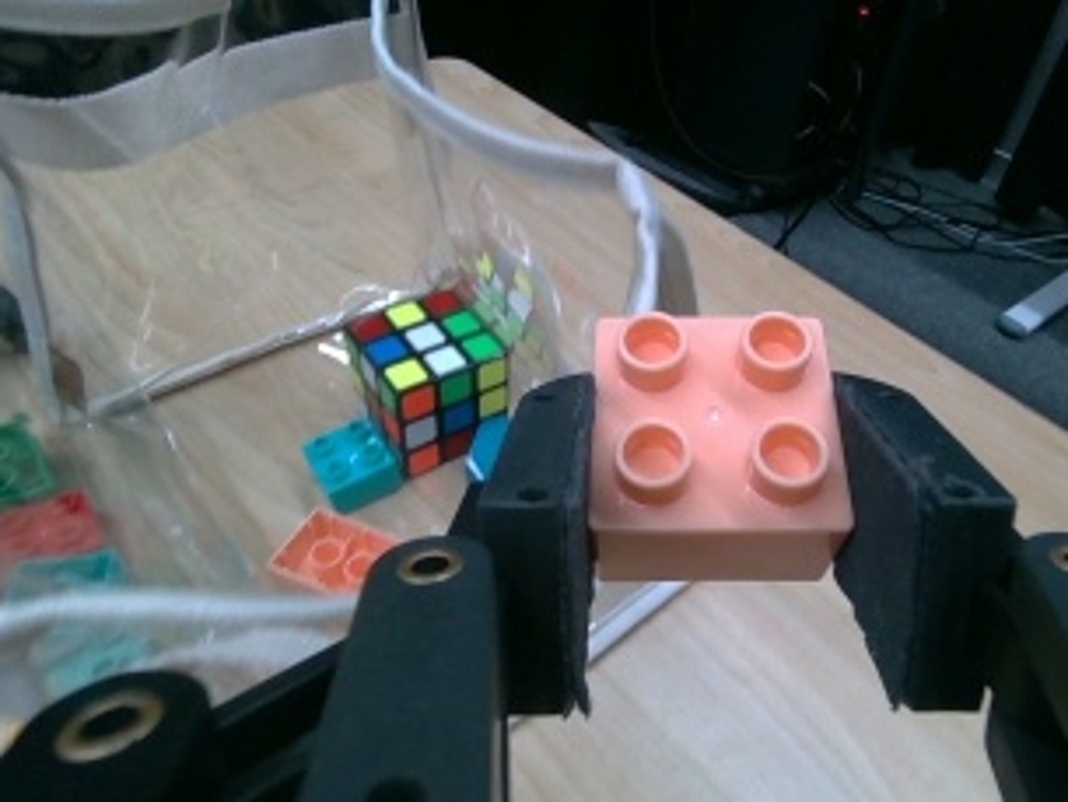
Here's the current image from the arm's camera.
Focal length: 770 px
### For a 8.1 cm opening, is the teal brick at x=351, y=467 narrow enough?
yes

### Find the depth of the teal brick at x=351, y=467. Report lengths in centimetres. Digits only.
33.5

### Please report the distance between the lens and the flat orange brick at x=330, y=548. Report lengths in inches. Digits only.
12.0

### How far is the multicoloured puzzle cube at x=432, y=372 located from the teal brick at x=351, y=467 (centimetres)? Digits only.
5.6

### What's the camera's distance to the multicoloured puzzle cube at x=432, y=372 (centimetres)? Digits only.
33.1

